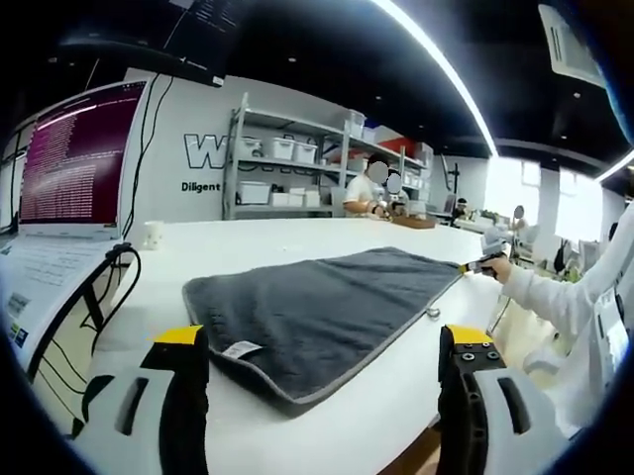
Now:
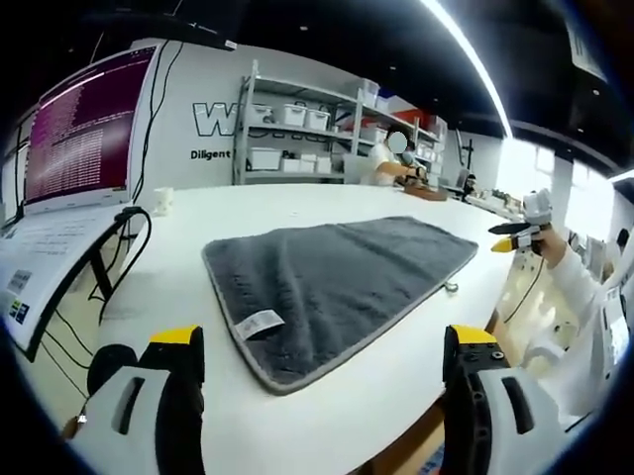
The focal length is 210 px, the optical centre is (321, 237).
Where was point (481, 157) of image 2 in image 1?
[468, 180]
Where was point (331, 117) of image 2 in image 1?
[319, 149]
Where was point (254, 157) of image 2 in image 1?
[243, 191]
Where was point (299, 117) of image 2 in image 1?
[287, 150]
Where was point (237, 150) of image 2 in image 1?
[227, 184]
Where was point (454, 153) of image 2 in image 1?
[440, 179]
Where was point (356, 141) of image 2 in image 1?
[343, 173]
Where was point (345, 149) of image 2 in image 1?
[333, 182]
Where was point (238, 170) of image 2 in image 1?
[227, 204]
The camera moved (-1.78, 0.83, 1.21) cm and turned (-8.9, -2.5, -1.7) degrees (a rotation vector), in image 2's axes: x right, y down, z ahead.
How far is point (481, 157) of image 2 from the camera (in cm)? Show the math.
In image 1: (468, 180)
Lens distortion: too large to triangulate
Depth by eye ≈ 447.6 cm
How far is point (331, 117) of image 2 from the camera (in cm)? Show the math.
In image 1: (319, 149)
Lens distortion: too large to triangulate
Depth by eye ≈ 300.0 cm
